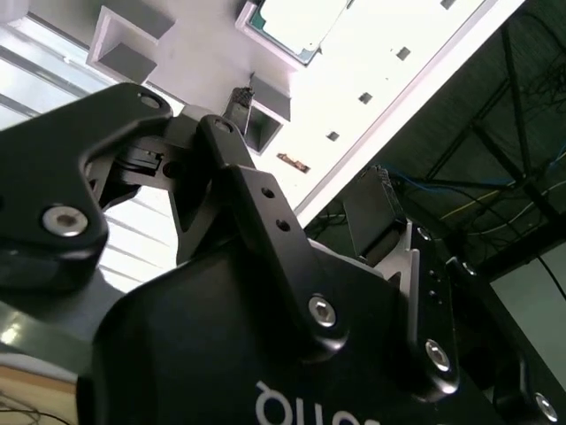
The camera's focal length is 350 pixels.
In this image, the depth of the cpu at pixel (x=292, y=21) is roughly 21.7 centimeters.
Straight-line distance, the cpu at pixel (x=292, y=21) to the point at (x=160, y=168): 16.1 centimeters.
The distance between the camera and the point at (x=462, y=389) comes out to 8.1 centimeters.
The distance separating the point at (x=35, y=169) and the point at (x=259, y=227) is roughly 4.6 centimeters.
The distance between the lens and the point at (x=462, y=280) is 11.5 centimeters.
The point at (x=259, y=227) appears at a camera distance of 8.0 centimeters.
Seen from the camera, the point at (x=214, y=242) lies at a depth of 9.7 centimeters.
